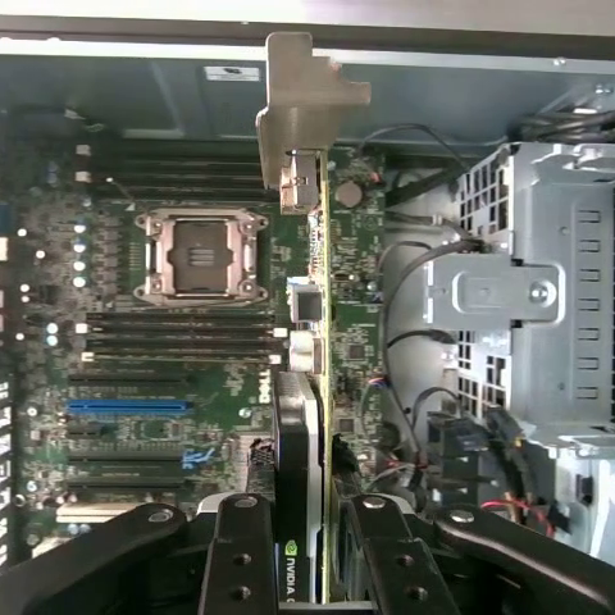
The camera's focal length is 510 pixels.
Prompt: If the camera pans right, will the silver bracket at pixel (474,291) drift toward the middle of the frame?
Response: yes

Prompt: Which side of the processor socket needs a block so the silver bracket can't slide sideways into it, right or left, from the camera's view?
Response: right

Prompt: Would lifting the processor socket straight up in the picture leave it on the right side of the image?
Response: no

